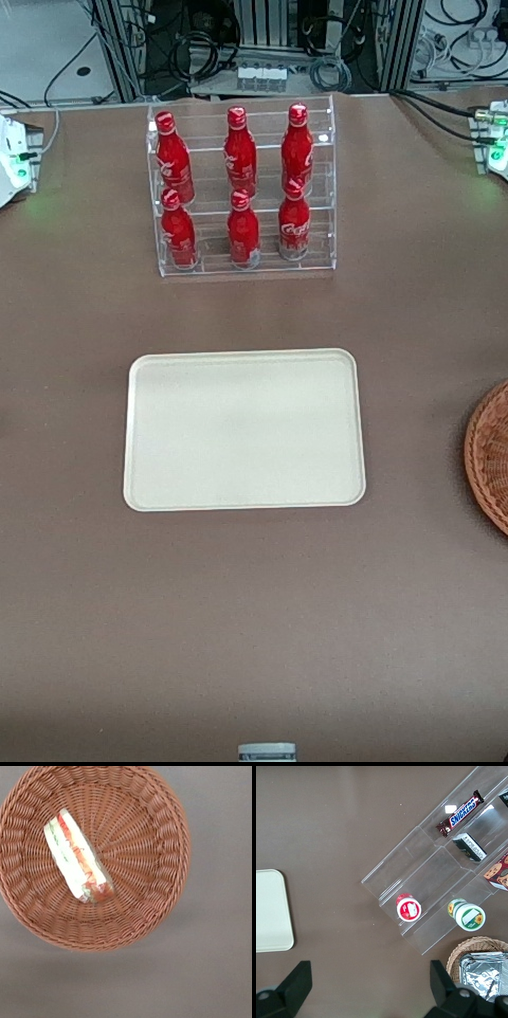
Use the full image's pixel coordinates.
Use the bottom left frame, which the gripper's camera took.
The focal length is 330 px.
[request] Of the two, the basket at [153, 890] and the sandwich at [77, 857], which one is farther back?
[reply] basket
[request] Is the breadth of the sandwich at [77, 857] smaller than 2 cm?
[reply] No.
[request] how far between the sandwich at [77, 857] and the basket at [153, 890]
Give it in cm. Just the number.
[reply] 15.0
